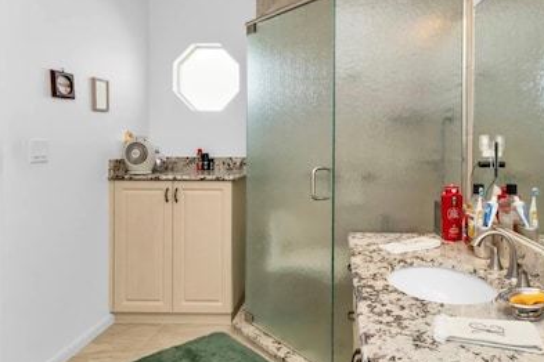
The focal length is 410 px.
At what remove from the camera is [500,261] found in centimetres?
129

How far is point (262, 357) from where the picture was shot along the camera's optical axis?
7.80ft

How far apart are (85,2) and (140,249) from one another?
1559mm

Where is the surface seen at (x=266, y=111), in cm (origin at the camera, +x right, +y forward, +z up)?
(-2, 238, 41)

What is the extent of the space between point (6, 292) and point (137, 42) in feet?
6.11

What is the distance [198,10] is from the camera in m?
3.18

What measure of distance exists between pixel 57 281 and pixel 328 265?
1.45 meters

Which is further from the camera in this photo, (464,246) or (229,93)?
(229,93)

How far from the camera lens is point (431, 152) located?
1.87 metres

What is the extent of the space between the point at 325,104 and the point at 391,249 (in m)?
0.79

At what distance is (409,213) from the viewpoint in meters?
1.92

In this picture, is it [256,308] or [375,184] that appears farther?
[256,308]

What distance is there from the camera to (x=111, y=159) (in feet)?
9.30

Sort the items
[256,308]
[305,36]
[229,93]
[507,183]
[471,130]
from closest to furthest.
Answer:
[507,183] → [471,130] → [305,36] → [256,308] → [229,93]

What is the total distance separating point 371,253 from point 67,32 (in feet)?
6.63

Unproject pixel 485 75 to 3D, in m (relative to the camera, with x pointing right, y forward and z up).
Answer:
(0.87, 1.56, 0.43)

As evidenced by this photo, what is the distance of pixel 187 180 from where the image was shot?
2.78 m

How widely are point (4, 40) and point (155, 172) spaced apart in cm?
141

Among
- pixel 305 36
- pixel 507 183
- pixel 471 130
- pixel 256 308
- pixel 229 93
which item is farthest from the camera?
pixel 229 93

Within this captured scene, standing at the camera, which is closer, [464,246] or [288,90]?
[464,246]

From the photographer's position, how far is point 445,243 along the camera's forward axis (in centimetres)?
161

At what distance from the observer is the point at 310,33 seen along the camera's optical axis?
2.04 m

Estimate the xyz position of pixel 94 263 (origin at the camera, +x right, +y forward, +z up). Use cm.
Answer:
(-107, 272, -50)
